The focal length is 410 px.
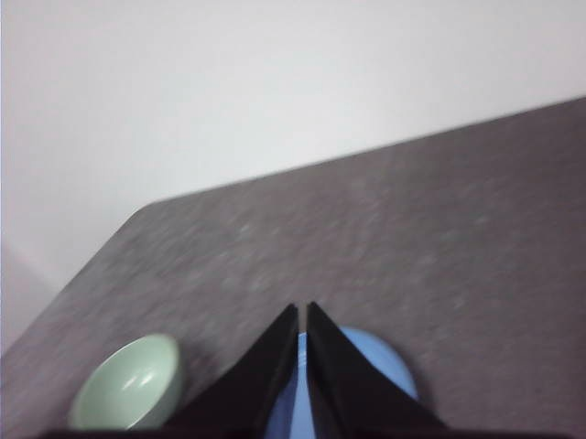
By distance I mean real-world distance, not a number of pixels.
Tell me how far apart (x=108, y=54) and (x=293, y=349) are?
913 mm

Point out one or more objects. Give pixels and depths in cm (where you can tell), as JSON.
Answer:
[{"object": "blue plate", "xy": [389, 370]}, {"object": "green bowl", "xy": [129, 382], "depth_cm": 54.1}]

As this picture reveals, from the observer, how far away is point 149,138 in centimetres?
94.4

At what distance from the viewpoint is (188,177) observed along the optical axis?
98.4 centimetres

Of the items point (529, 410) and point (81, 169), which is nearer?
point (529, 410)

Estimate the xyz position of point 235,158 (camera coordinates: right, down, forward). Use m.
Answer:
(-0.143, -0.133, 0.916)

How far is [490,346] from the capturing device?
39.2 cm

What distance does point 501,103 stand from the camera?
2.270 ft

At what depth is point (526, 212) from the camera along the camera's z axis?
509 mm

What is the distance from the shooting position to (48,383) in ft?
2.066

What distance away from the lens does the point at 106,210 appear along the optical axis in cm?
113.4

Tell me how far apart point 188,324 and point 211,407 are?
1.863 ft

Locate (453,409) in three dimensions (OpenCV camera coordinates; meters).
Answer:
(0.133, 0.166, 0.360)

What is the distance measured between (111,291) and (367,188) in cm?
51.3

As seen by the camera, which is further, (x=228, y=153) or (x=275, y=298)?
(x=228, y=153)

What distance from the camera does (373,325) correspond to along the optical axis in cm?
46.6

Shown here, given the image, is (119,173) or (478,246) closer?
(478,246)

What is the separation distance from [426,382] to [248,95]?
24.47 inches
